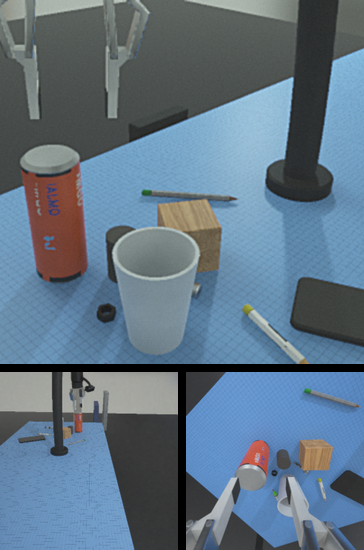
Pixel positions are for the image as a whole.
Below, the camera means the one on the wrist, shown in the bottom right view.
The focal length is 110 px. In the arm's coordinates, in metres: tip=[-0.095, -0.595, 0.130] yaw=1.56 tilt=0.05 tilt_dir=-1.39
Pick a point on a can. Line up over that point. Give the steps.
Can: at (254, 466)
Spot straight below the gripper: (268, 441)
Error right in the image ≈ -0.016 m
Error up in the image ≈ 0.004 m
Image right, in the arm's axes = (cos(yaw), sin(yaw)) = (cos(1.56), sin(1.56)) = (0.011, 1.000)
Image up, in the arm's axes = (-sin(yaw), cos(yaw)) = (-1.000, 0.011)
Move = error right × image right + error up × image up = -0.016 × (0.011, 1.000) + 0.004 × (-1.000, 0.011) = (-0.004, -0.016) m
Target = tip + move = (-0.095, -0.595) + (-0.004, -0.016) = (-0.099, -0.611) m
Distance to move = √((-0.004)² + (-0.016)²) = 0.016 m
Lined up before moving (within 0.02 m)? 0.016 < 0.02, so yes
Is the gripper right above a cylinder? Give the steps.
Cylinder: at (283, 459)
Spot straight below the gripper: (268, 441)
Error right in the image ≈ 0.035 m
Error up in the image ≈ -0.027 m
Image right, in the arm's axes = (cos(yaw), sin(yaw)) = (cos(1.56), sin(1.56)) = (0.011, 1.000)
Image up, in the arm's axes = (-sin(yaw), cos(yaw)) = (-1.000, 0.011)
Move = error right × image right + error up × image up = 0.035 × (0.011, 1.000) + (-0.027) × (-1.000, 0.011) = (0.027, 0.035) m
Target = tip + move = (-0.095, -0.595) + (0.027, 0.035) = (-0.068, -0.560) m
Distance to move = √(0.027² + 0.035²) = 0.044 m
Lined up (within 0.02 m)? 0.044 ≥ 0.02, so no
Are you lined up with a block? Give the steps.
Block: at (314, 454)
Spot straight below the gripper: (268, 441)
Error right in the image ≈ 0.101 m
Error up in the image ≈ -0.011 m
Image right, in the arm's axes = (cos(yaw), sin(yaw)) = (cos(1.56), sin(1.56)) = (0.011, 1.000)
Image up, in the arm's axes = (-sin(yaw), cos(yaw)) = (-1.000, 0.011)
Move = error right × image right + error up × image up = 0.101 × (0.011, 1.000) + (-0.011) × (-1.000, 0.011) = (0.012, 0.101) m
Target = tip + move = (-0.095, -0.595) + (0.012, 0.101) = (-0.083, -0.494) m
Distance to move = √(0.012² + 0.101²) = 0.102 m
Lined up (within 0.02 m)? 0.102 ≥ 0.02, so no
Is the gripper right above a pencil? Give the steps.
Pencil: at (331, 397)
Spot straight below the gripper: (268, 441)
Error right in the image ≈ 0.133 m
Error up in the image ≈ 0.097 m
Image right, in the arm's axes = (cos(yaw), sin(yaw)) = (cos(1.56), sin(1.56)) = (0.011, 1.000)
Image up, in the arm's axes = (-sin(yaw), cos(yaw)) = (-1.000, 0.011)
Move = error right × image right + error up × image up = 0.133 × (0.011, 1.000) + 0.097 × (-1.000, 0.011) = (-0.096, 0.134) m
Target = tip + move = (-0.095, -0.595) + (-0.096, 0.134) = (-0.191, -0.461) m
Distance to move = √((-0.096)² + 0.134²) = 0.165 m
Lined up (within 0.02 m)? 0.165 ≥ 0.02, so no
